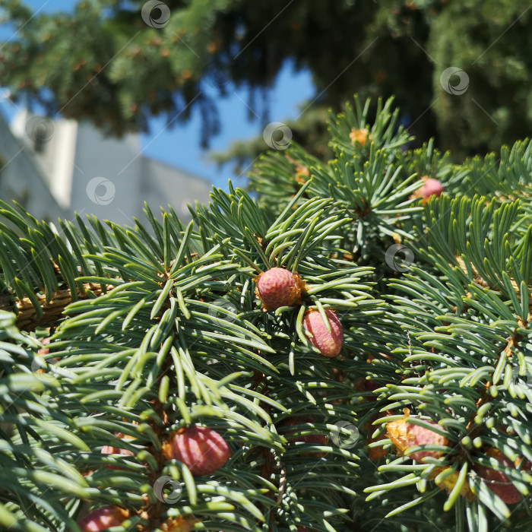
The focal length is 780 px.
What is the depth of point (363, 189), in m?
0.26
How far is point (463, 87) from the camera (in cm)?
35.2
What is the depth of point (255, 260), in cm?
25.3
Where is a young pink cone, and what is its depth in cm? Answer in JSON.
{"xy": [197, 450], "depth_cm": 24.2}
